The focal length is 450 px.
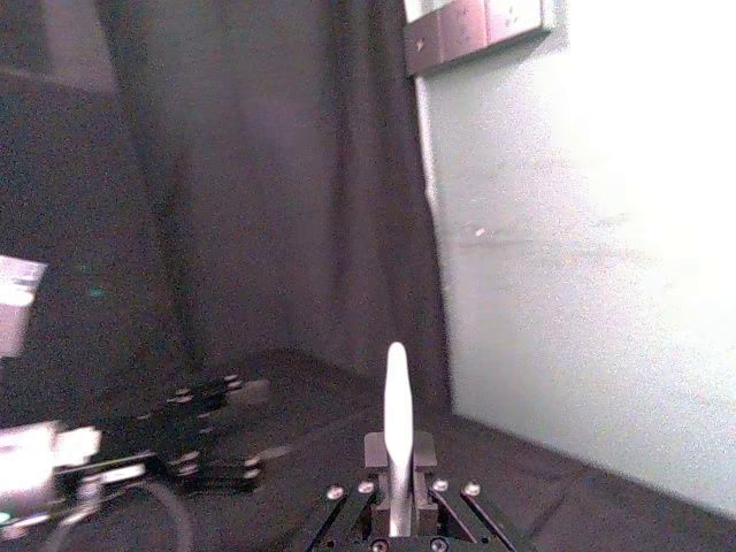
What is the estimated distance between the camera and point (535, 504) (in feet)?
1.261

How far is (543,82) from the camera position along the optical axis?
67.9 cm

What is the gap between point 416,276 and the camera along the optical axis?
879 mm

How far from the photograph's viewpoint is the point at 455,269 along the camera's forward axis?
88.5 centimetres

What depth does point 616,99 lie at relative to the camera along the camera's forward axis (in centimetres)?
61.1

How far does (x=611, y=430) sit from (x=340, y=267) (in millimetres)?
534

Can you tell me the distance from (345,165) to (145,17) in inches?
14.98

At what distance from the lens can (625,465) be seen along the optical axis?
70.7cm

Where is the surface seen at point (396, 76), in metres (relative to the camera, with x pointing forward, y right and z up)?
(0.823, 0.053, 0.366)

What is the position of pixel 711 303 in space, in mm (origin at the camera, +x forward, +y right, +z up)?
(580, 445, -34)

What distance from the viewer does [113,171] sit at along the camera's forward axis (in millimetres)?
675

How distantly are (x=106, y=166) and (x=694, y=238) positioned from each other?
2.699 ft

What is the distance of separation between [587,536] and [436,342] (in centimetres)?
55.8

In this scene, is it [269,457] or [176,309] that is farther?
[176,309]

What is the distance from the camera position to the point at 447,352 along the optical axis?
0.910 m

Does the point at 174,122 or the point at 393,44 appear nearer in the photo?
the point at 174,122

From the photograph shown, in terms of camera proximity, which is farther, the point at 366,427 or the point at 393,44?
the point at 393,44
